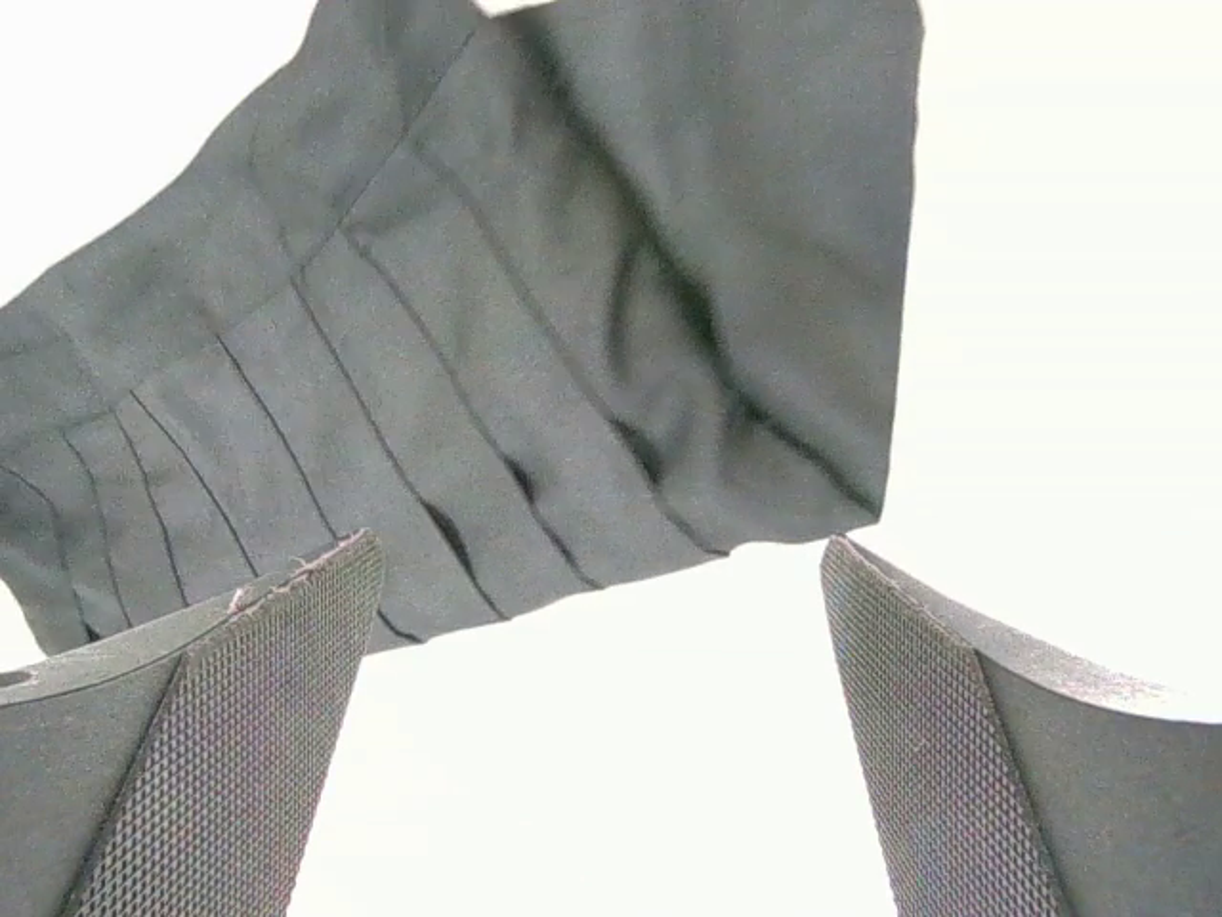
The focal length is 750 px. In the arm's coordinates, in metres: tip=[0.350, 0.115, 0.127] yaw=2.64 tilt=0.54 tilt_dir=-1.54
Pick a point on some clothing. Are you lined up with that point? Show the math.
Clothing: pixel (524, 295)
Where the gripper would land: (715, 375)
Offset right in the image ≈ -0.067 m
Offset up in the image ≈ 0.023 m
Image right, in the arm's axes = (cos(yaw), sin(yaw)) = (cos(2.64), sin(2.64)) = (-0.877, 0.481)
Image up, in the arm's axes = (-sin(yaw), cos(yaw)) = (-0.481, -0.877)
Move = offset right × image right + offset up × image up = -0.067 × (-0.877, 0.481) + 0.023 × (-0.481, -0.877) = (0.048, -0.052) m
Target = tip + move = (0.350, 0.115) + (0.048, -0.052) = (0.398, 0.063) m
Distance to move = √(0.048² + (-0.052)²) = 0.071 m
Lined up (within 0.02 m)? 0.071 ≥ 0.02, so no
